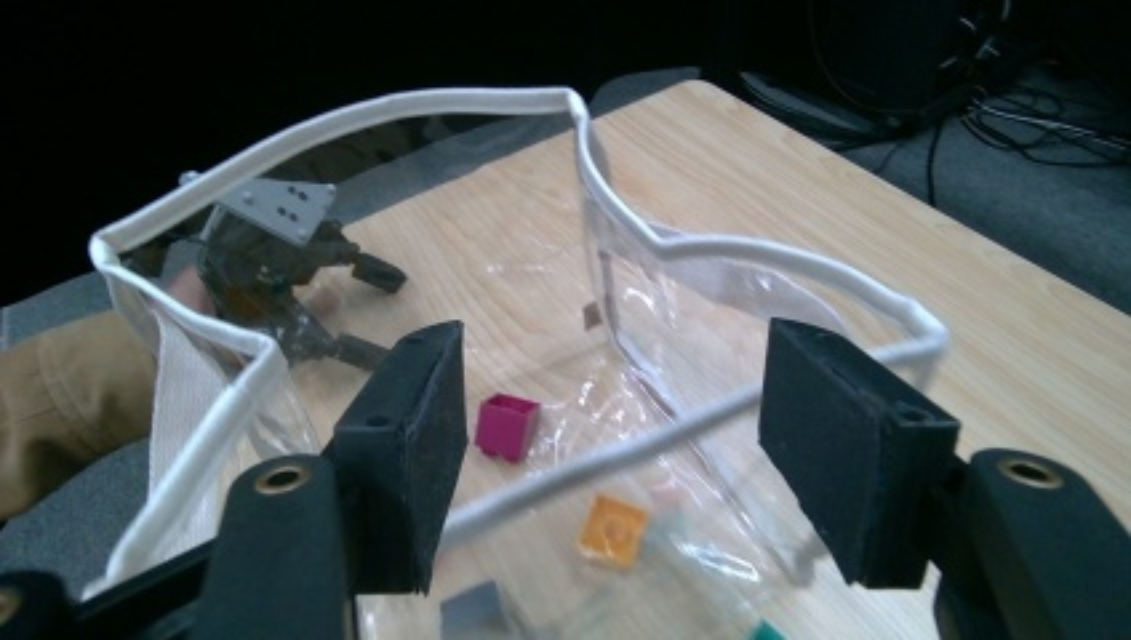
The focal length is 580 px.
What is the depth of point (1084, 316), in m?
0.408
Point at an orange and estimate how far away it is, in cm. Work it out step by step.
Pixel: (614, 529)
Edge pixels: (601, 563), (626, 502)
Span in the image = √((626 − 601)² + (563 − 502)²) = 66 px
Real span ≈ 3.5 cm
Depth = focal length × real span ÷ span in the image = 580 × 3.5 ÷ 66 = 30.8 cm
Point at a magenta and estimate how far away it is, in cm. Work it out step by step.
Pixel: (510, 430)
Edge pixels: (499, 457), (514, 395)
Span in the image = √((514 − 499)² + (457 − 395)²) = 64 px
Real span ≈ 4.1 cm
Depth = focal length × real span ÷ span in the image = 580 × 4.1 ÷ 64 = 37.2 cm
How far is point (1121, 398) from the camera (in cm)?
36.6
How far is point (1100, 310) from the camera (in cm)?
41.0
